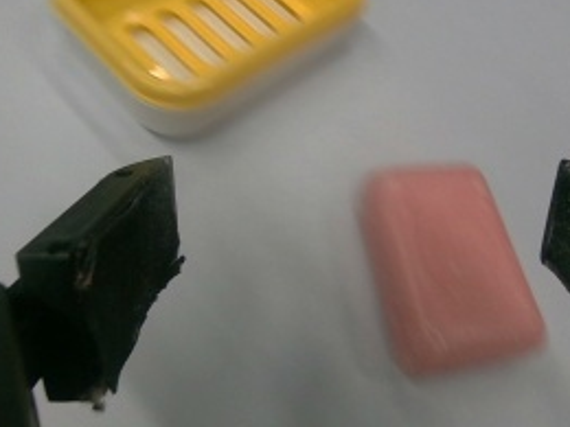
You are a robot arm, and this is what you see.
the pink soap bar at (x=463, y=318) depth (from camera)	16.5 cm.
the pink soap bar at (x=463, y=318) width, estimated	5.3 cm.
